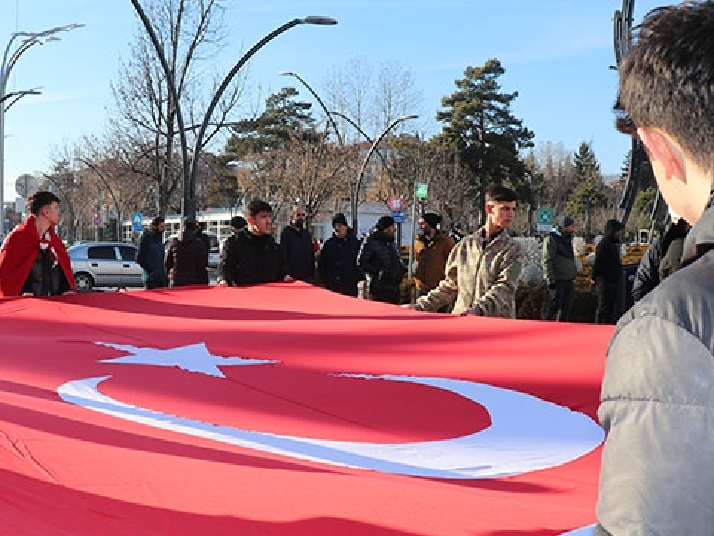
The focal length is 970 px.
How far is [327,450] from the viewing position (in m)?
3.86

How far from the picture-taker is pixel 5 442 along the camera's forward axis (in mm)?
3301

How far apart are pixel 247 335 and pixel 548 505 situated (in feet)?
10.9

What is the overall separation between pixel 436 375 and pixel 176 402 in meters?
1.50

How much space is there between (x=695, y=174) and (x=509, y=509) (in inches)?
64.6

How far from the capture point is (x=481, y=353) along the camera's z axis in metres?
5.67

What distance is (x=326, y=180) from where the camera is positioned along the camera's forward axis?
44.6 metres

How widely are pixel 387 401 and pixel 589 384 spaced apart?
1041mm

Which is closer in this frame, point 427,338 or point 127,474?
point 127,474

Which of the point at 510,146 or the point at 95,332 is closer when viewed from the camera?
the point at 95,332

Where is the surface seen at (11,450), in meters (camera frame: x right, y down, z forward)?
(-1.18, 0.62, 3.26)

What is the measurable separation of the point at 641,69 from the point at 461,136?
75.7 meters

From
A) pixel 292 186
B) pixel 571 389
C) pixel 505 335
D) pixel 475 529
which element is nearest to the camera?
pixel 475 529

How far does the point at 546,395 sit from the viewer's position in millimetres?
4909

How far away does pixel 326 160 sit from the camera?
4581 centimetres

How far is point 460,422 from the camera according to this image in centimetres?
445

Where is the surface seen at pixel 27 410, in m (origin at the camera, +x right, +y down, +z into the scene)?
(-1.30, 0.56, 3.78)

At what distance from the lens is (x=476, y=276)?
749 centimetres

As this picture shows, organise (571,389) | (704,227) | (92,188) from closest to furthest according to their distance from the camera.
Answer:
(704,227), (571,389), (92,188)

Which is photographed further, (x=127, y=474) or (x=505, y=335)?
(x=505, y=335)

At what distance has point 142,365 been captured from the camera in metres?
5.27

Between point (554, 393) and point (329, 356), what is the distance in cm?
141

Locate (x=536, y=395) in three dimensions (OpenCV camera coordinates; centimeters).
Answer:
(89, 63, 491)
